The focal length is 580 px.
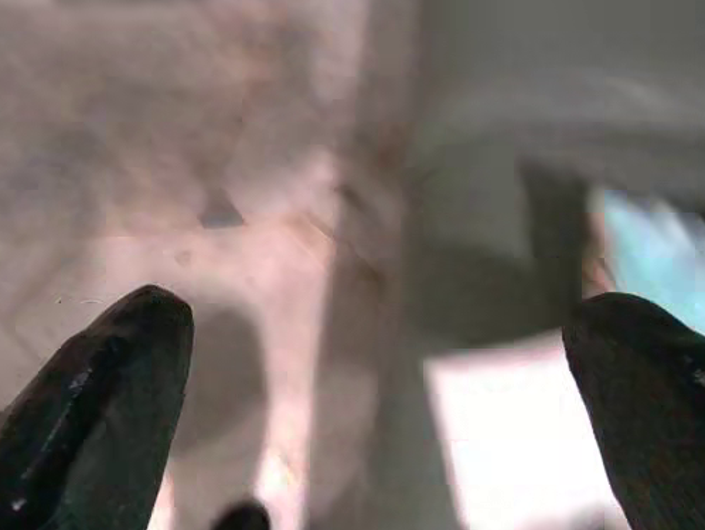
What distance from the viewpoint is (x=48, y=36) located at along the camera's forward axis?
2.781 ft

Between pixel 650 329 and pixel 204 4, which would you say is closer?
pixel 650 329

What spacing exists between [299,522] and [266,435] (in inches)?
4.31

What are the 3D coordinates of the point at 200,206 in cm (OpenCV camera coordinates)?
(-21.3, -8.2, 79.5)

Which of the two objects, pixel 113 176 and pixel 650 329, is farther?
pixel 113 176

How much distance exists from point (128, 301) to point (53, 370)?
0.037 meters

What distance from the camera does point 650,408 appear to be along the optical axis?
7.8 centimetres

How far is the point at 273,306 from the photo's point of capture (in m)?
0.751

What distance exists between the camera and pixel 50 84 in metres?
0.834

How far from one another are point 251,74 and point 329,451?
0.551 metres

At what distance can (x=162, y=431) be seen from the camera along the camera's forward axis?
0.090 meters

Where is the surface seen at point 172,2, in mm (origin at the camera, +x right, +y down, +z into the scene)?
(-277, -402, 871)

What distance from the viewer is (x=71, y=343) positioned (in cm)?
7.4

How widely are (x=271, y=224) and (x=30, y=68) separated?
1.437 ft

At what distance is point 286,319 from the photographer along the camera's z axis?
2.454ft

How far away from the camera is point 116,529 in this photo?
0.072m

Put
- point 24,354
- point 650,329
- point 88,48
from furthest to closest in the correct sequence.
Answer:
1. point 88,48
2. point 24,354
3. point 650,329

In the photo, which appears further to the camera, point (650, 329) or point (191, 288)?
point (191, 288)

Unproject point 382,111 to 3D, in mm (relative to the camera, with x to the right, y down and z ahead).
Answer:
(45, -229, 861)

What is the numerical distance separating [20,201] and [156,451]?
844 millimetres

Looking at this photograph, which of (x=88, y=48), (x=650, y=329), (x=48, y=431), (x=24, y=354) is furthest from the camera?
(x=88, y=48)

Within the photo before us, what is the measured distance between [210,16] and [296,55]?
0.147m

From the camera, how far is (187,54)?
0.855 m
